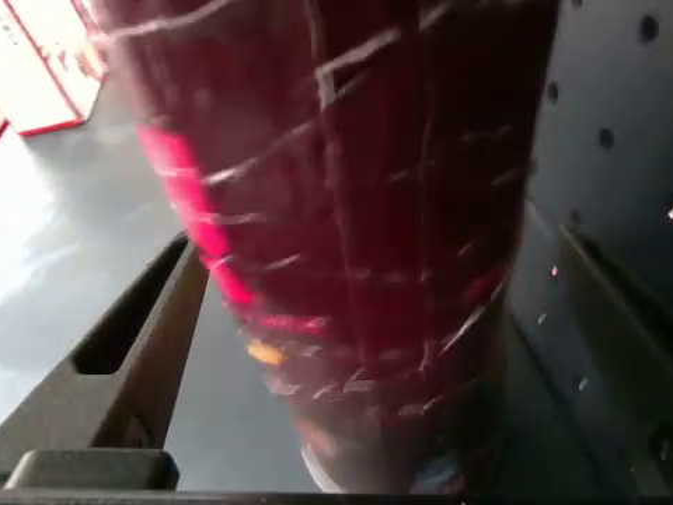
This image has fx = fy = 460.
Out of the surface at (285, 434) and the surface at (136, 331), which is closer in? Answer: the surface at (136, 331)
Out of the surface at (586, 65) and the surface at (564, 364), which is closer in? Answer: the surface at (586, 65)
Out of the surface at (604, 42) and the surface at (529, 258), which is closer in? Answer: the surface at (604, 42)
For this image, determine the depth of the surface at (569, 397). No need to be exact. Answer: 16 centimetres
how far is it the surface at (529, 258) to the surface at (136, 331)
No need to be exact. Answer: 14 centimetres
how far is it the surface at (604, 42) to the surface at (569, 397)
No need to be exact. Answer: 12 centimetres
